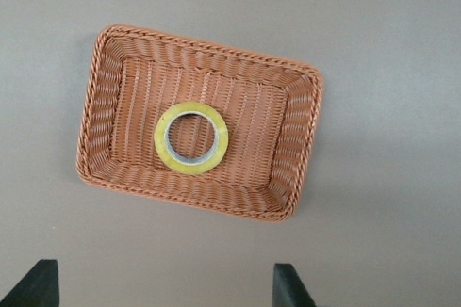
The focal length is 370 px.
Operator: Tell me if the tape is wider than 20 cm. Reply YES or NO.
Robot: NO.
Operator: The tape — depth (cm)? Round it.
Robot: It's 61 cm away.
Operator: what is distance of the basket to the camera
Give it in cm. Round it.
Robot: 55 cm, roughly.
